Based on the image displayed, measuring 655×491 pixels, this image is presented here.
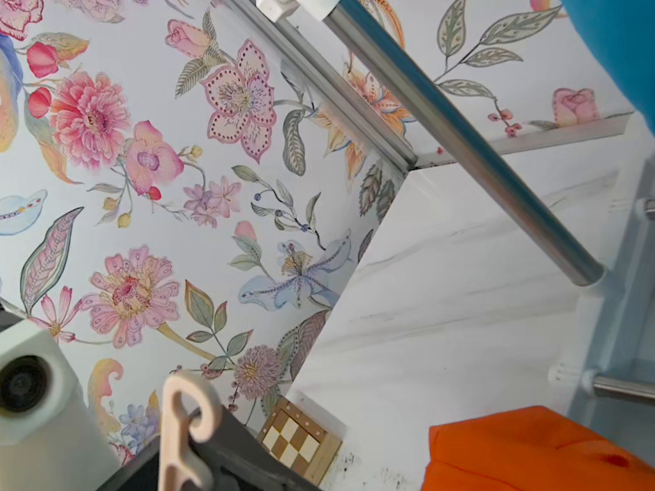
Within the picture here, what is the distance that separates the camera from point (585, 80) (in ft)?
1.96

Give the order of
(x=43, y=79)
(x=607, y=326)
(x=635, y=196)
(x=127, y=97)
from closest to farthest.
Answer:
(x=607, y=326), (x=635, y=196), (x=43, y=79), (x=127, y=97)

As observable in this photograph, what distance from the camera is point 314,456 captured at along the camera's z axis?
540 mm

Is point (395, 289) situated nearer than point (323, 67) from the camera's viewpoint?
Yes

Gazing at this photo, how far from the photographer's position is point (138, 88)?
61.2 centimetres

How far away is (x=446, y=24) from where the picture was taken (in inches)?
23.97

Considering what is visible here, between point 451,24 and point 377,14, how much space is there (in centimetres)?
9.7

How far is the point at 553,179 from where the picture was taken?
59.5 centimetres

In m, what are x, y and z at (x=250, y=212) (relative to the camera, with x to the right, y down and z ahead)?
(-0.134, -0.054, 0.727)

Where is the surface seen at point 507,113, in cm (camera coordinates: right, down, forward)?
(23.2, -16.8, 68.7)

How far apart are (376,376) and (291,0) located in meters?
0.44

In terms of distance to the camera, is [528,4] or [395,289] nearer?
[528,4]

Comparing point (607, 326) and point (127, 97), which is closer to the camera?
point (607, 326)

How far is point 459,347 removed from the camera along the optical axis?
1.766 ft

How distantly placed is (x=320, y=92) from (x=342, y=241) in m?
0.25

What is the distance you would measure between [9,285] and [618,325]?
0.68m

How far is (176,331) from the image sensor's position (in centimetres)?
66.0

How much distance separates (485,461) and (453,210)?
413 millimetres

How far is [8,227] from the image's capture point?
51.3 centimetres

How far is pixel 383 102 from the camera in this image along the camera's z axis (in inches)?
30.39

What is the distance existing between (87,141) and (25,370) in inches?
21.58

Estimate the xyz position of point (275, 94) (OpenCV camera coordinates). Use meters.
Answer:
(-0.093, -0.240, 0.741)

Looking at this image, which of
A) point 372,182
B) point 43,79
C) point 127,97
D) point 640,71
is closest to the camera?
point 640,71
